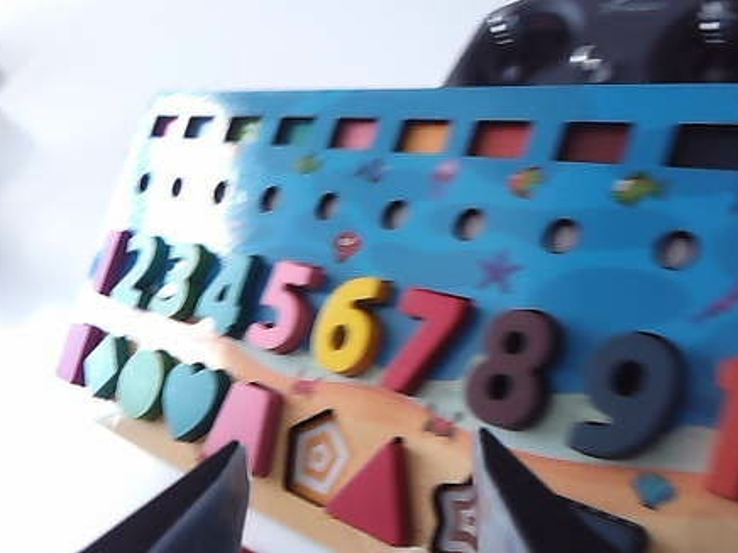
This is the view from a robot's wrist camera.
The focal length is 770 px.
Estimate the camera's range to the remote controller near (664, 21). 286 mm
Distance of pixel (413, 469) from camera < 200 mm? no
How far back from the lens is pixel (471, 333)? 263 mm
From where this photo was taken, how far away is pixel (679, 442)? 209 mm
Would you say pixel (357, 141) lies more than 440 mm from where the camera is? no
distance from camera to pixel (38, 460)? 397 mm
